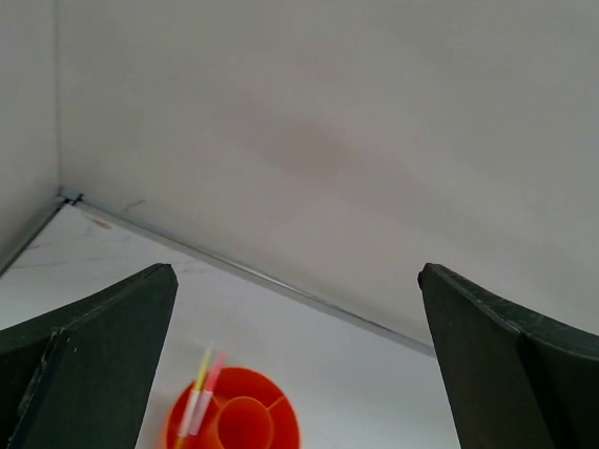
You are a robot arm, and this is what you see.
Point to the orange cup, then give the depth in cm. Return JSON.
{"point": [232, 430], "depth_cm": 45.8}

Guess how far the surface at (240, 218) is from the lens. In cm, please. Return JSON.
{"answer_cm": 64.1}

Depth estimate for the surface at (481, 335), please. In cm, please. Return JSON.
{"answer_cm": 9.6}

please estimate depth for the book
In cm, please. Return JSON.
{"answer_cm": null}

